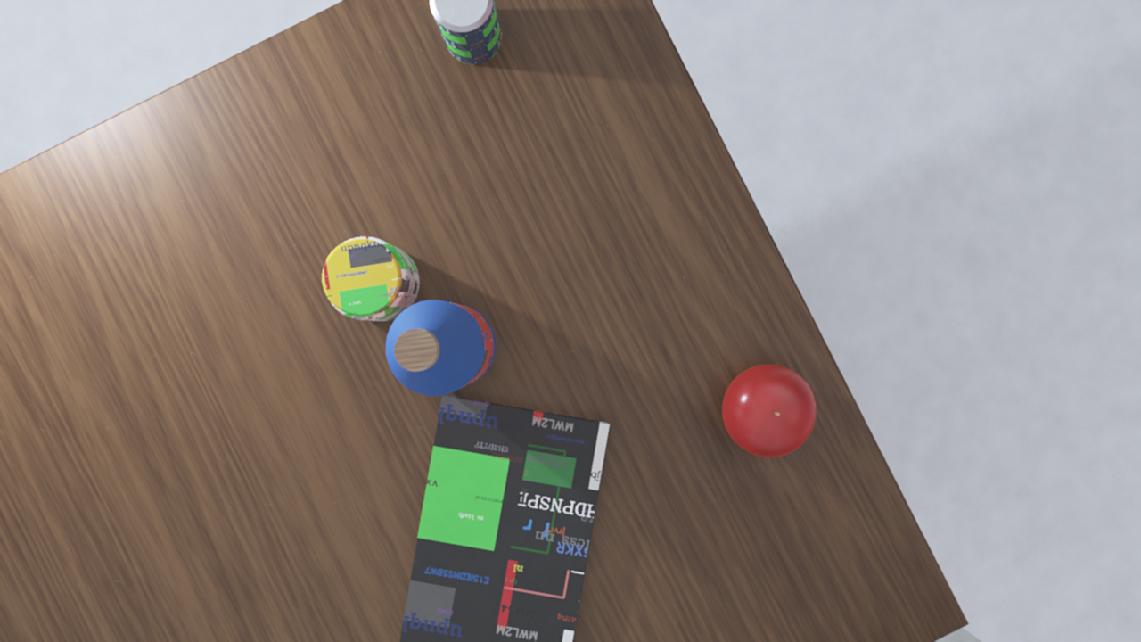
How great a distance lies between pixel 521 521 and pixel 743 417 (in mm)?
228

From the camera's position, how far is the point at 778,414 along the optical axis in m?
1.074

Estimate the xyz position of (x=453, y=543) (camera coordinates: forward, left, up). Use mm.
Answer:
(1142, 108, -205)

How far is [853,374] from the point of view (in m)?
1.964

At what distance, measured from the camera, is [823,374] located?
1.163 meters

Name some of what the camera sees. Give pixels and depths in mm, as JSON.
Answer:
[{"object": "jar", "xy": [370, 279], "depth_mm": 1045}, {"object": "bottle", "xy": [439, 347], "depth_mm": 887}]

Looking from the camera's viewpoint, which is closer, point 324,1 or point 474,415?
point 474,415

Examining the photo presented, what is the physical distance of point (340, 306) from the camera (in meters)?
1.045

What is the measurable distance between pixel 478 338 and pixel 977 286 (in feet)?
4.029

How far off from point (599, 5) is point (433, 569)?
1.801ft

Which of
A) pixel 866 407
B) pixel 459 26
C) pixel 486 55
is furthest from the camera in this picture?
pixel 866 407

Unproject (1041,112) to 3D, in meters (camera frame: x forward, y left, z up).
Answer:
(1.968, -0.750, 0.331)

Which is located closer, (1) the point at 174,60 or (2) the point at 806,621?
(2) the point at 806,621

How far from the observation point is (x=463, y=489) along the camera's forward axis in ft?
3.747

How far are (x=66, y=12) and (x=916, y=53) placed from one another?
1356 mm

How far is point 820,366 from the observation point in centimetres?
116.3

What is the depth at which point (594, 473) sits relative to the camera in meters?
1.142

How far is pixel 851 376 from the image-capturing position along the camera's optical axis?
196.4 centimetres
